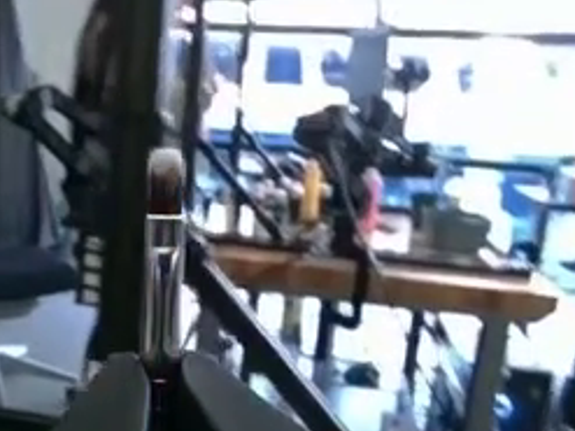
Give me the depth of the thin brush at (161, 271). Answer in m. Digits only. -> 0.10
Determine whether the surface at (524, 220) or the surface at (417, 338) is closer to the camera. -> surface at (417, 338)
Find the real distance, not the image one, between the thin brush at (161, 271) and the surface at (308, 19). Answer in m. Digits only. -> 4.77
Can you tell how far the surface at (308, 19) is from the camera, in m? Digits only. -> 4.73
Which is farther from the spot the photo was taken from, the surface at (359, 283) or the surface at (403, 248)? -> surface at (403, 248)
